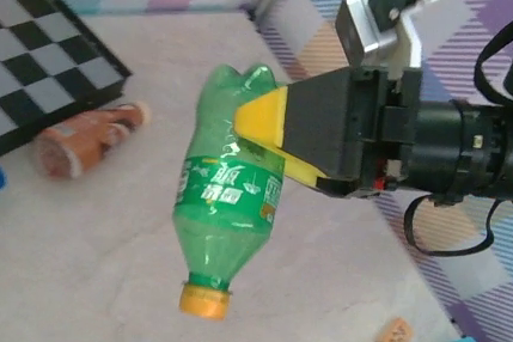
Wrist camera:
**Question:** If the frame were rotated by two half-turns, where would the green bottle located at (230, 193) sit relative to the brown bottle located at (81, 140), left or right?
Options: right | left
**Answer:** right

**Question:** If this photo were converted to a disparity image with closer points shown lighter, which would be darker, the brown bottle located at (81, 140) or the green bottle located at (230, 193)?
Options: the green bottle | the brown bottle
**Answer:** the brown bottle

**Question:** Suppose a light puff of air blows the brown bottle located at (81, 140) slightly toward the camera's left. Do the brown bottle located at (81, 140) and the green bottle located at (230, 193) end up closer together or further apart?
Options: further apart | closer together
**Answer:** further apart

